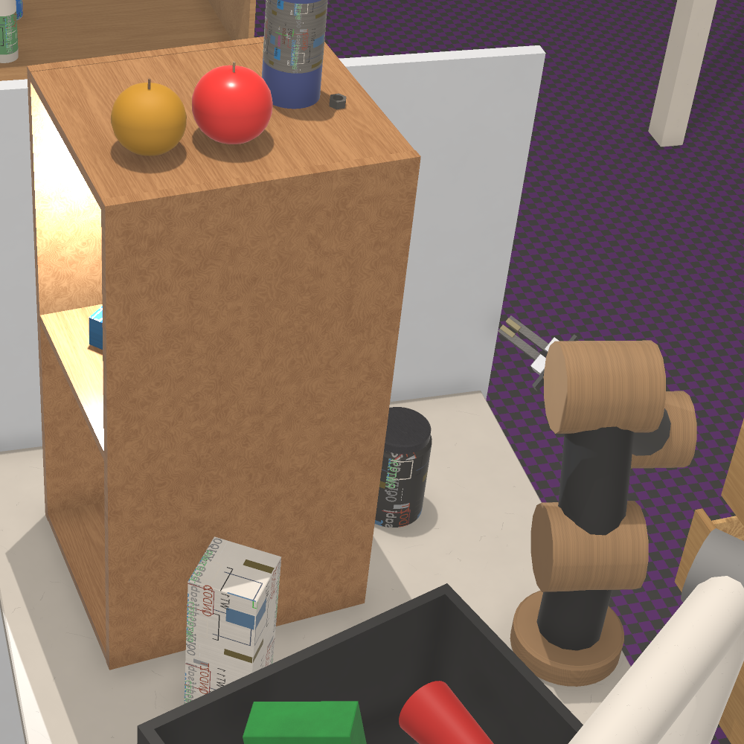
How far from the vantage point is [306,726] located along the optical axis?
1644mm

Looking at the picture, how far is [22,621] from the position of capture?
1957 millimetres

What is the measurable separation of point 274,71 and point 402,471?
1.944 ft

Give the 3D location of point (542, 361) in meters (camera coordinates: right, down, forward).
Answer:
(0.227, -0.013, 2.252)

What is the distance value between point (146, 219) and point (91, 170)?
7.4cm

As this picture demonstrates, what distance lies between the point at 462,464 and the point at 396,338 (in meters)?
0.497

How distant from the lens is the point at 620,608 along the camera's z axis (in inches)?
115.98

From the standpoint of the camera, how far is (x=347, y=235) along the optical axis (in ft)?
5.458

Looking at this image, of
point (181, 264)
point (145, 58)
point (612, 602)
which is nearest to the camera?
point (181, 264)

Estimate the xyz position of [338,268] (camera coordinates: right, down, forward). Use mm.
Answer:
(-34, -103, 1685)

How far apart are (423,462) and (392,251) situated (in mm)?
445

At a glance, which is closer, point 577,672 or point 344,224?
point 344,224

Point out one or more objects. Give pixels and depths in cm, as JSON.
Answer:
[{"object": "nut", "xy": [337, 101], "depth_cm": 169.3}]

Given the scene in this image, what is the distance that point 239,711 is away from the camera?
1.710 m

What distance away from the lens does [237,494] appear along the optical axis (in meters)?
1.823

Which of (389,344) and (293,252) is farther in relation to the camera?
(389,344)

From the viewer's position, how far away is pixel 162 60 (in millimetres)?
1744

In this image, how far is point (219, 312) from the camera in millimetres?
1656
